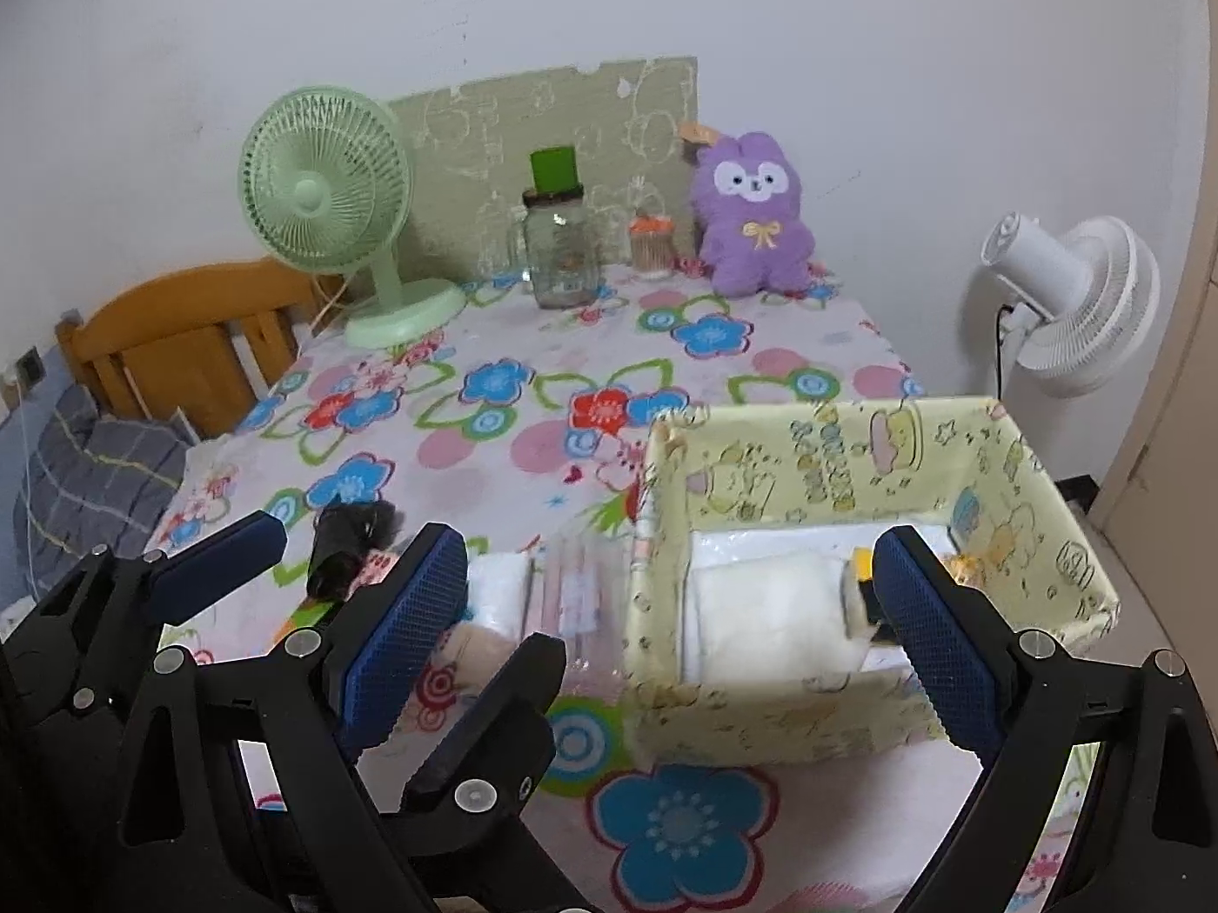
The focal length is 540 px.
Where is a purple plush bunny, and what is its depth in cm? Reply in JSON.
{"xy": [757, 243], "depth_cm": 59.0}
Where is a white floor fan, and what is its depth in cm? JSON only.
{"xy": [1086, 287], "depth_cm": 56.5}
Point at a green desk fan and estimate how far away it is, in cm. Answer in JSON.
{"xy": [326, 169], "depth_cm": 42.6}
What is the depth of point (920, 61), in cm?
59.3
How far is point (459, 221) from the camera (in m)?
0.693
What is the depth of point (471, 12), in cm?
53.7
